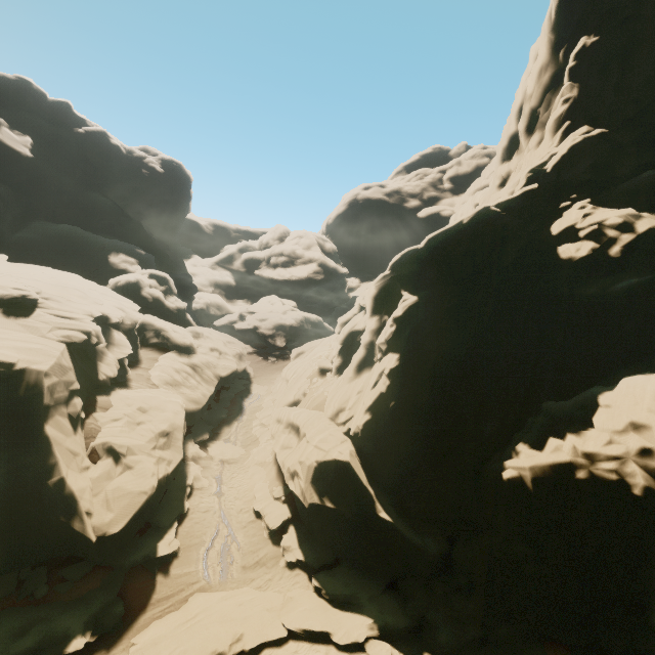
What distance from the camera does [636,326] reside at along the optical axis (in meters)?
14.0

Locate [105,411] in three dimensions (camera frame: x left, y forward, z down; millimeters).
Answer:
(12929, 19109, 4927)

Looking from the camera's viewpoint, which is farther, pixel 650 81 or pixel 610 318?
pixel 650 81

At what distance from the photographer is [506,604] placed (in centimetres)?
1316

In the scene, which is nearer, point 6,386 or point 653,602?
point 653,602

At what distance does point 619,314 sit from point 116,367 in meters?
28.7

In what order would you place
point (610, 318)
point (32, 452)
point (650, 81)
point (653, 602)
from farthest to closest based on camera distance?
point (650, 81)
point (610, 318)
point (32, 452)
point (653, 602)

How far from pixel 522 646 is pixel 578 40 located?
31459 mm

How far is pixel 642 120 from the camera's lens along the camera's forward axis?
18516 mm

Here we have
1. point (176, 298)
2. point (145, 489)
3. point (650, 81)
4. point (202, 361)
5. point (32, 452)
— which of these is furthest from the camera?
point (176, 298)

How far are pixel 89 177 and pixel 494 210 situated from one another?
207 feet

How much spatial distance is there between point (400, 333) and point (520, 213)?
999cm

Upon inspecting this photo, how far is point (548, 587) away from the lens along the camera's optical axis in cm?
1188

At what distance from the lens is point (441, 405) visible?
1587 cm

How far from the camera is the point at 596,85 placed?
19.2 m

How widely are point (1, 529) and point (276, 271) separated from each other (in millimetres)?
67064

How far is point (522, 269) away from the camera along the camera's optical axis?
16703mm

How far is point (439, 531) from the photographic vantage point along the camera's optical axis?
16.1 meters

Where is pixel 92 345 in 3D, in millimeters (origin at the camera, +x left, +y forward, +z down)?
(14523, 20250, 1107)

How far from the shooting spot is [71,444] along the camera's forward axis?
15.6 meters

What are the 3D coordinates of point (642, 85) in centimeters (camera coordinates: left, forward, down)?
(-1760, 1831, -1353)

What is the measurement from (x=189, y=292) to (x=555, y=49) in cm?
5418

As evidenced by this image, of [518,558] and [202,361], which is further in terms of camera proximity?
[202,361]
